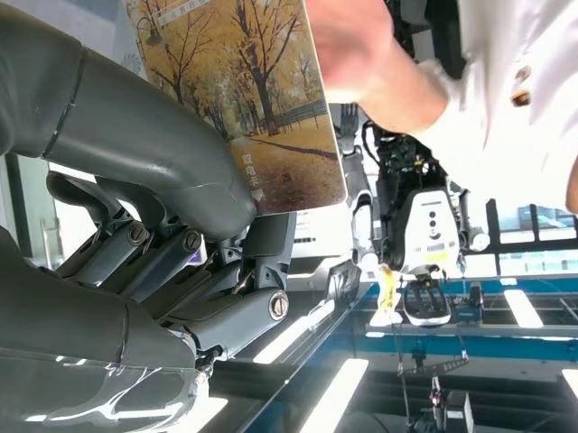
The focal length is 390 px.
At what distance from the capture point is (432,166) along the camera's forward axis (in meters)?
1.975

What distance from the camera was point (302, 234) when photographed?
7950 millimetres

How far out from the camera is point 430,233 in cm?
185.1

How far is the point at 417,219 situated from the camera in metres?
1.840
